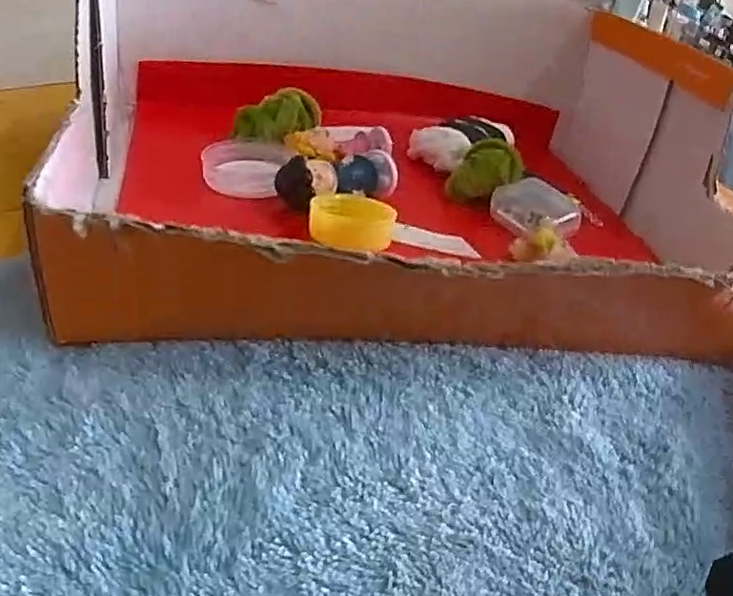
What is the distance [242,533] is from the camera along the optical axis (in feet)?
0.377

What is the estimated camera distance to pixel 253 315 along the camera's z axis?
0.501ft

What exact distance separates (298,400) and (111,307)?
55 millimetres

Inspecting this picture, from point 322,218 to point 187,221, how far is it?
0.051 metres

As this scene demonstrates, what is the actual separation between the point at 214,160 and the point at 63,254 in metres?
0.125

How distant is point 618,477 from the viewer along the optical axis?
156mm

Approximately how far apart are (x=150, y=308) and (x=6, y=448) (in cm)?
5.1

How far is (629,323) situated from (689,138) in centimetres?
14.4

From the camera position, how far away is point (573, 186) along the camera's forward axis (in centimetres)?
32.9

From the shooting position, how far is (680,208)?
27.2cm

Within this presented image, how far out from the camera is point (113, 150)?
0.803 feet

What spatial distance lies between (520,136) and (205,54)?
0.643 feet

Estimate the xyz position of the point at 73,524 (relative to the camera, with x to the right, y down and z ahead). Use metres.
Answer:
(-0.062, 0.047, 0.106)

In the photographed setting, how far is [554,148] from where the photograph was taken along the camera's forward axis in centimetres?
37.0

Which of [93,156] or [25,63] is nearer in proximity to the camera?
[93,156]

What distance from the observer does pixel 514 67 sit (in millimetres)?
338

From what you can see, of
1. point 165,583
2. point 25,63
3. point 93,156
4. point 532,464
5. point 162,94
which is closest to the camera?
point 165,583

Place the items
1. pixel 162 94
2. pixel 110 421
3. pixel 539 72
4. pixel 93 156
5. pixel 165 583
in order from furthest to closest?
pixel 539 72
pixel 162 94
pixel 93 156
pixel 110 421
pixel 165 583

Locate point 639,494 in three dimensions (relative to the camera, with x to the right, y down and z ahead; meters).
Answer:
(0.083, 0.051, 0.153)

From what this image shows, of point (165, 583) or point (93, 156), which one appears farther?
point (93, 156)

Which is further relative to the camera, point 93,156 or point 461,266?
point 93,156

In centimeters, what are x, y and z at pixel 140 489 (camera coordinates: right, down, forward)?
(-5.0, 4.2, 11.8)

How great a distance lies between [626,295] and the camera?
0.167 meters
